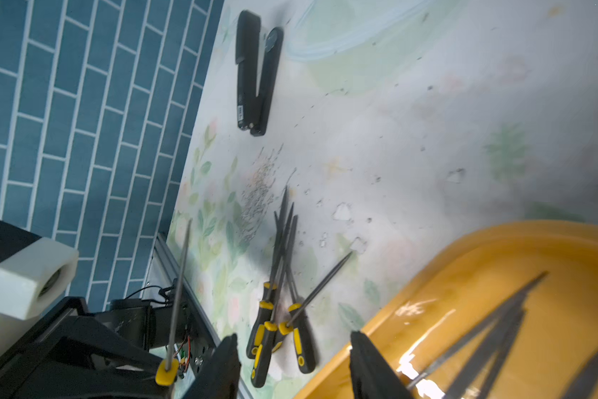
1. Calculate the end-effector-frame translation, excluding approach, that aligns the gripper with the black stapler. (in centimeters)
left: 5.3 / up: 5.4
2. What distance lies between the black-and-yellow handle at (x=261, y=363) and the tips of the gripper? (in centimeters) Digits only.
19.5
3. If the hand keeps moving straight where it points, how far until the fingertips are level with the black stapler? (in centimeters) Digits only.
31.3
